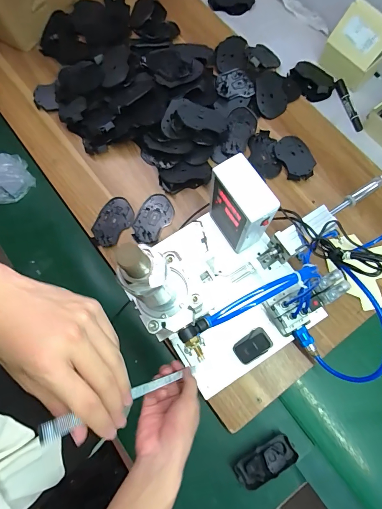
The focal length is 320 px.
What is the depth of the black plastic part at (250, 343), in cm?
57.1
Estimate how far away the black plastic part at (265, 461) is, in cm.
57.4
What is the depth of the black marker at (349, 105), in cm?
77.0
